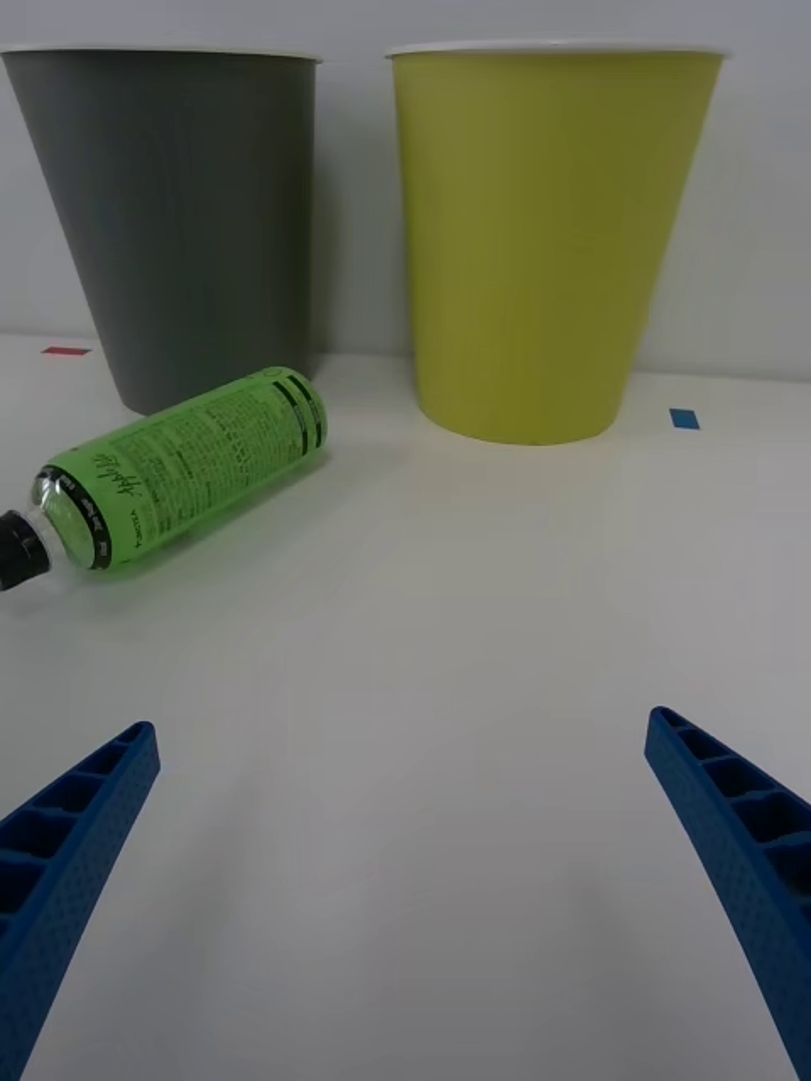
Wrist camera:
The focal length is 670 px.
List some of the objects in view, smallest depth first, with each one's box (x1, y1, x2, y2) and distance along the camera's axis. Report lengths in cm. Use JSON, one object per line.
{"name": "green plastic bottle", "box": [0, 367, 326, 589], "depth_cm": 30.4}
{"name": "yellow bin", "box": [390, 42, 725, 444], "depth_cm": 36.2}
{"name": "dark gray bin", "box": [3, 49, 318, 414], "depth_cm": 39.9}

